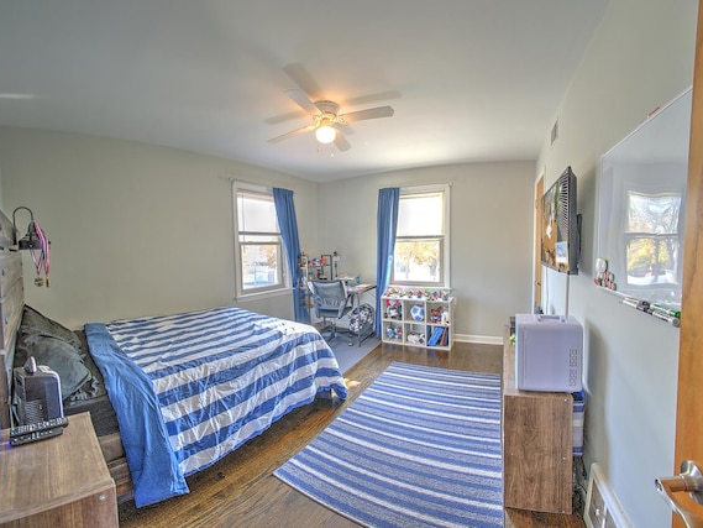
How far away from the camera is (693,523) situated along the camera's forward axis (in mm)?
591

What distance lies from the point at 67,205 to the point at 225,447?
251 centimetres

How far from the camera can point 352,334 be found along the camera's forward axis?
4.84 m

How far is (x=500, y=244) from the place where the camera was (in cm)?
429

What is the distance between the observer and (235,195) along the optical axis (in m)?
4.07

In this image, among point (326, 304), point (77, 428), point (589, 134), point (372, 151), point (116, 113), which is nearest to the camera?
point (77, 428)

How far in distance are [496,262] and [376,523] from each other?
351 centimetres

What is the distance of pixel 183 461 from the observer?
1785 millimetres

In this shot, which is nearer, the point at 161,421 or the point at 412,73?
the point at 161,421

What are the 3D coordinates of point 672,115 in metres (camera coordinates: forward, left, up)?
(0.94, -0.92, 0.42)

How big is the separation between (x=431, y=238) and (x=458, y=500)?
340 centimetres

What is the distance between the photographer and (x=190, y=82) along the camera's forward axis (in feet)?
6.82

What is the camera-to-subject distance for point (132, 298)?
320 cm

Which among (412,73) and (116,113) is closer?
(412,73)

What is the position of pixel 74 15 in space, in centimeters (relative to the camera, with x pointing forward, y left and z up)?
(146, 126, 113)

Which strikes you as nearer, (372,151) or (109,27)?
(109,27)

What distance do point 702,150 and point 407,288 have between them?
13.6 ft

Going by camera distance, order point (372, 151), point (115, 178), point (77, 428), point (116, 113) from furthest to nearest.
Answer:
point (372, 151) > point (115, 178) > point (116, 113) > point (77, 428)

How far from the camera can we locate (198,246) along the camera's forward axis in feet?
12.2

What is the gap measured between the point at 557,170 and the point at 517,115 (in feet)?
1.87

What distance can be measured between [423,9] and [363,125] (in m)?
1.43

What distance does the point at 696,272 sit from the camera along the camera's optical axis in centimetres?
63

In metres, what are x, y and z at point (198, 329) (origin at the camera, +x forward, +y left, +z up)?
(2.78, 1.32, -0.56)
